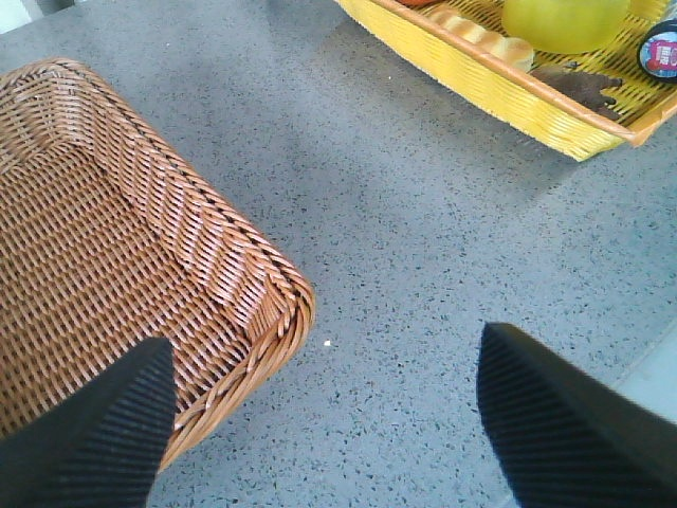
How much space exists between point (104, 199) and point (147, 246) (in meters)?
0.062

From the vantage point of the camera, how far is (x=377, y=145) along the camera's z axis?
43.4cm

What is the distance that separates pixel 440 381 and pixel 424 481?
56 mm

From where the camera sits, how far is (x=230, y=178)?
420 mm

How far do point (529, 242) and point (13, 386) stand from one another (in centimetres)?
34.1

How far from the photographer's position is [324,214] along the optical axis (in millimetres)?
392

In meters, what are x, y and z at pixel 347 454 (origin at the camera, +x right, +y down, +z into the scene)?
(0.005, 0.124, 0.288)

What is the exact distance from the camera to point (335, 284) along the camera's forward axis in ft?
1.162

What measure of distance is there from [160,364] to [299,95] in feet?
1.346

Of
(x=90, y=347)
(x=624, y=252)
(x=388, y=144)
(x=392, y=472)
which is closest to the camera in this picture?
(x=392, y=472)

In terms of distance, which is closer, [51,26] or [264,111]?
[264,111]

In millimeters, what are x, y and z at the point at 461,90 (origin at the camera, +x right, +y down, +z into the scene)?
(105, -119, 444)

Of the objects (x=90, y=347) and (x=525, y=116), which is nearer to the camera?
(x=90, y=347)

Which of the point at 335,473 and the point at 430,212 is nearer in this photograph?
the point at 335,473

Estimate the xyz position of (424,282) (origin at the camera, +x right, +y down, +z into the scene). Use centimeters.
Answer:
(5.8, 3.5, 35.2)

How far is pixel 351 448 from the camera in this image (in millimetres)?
290

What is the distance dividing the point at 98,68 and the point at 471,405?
18.38 inches

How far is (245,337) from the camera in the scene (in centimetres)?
32.2

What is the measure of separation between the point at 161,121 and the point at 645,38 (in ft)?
1.377

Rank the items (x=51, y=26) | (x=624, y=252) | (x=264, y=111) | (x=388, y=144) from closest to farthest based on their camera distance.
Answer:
1. (x=624, y=252)
2. (x=388, y=144)
3. (x=264, y=111)
4. (x=51, y=26)

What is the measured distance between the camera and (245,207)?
399 millimetres

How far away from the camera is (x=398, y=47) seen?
0.480 m

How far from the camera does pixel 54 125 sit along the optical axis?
1.417 ft
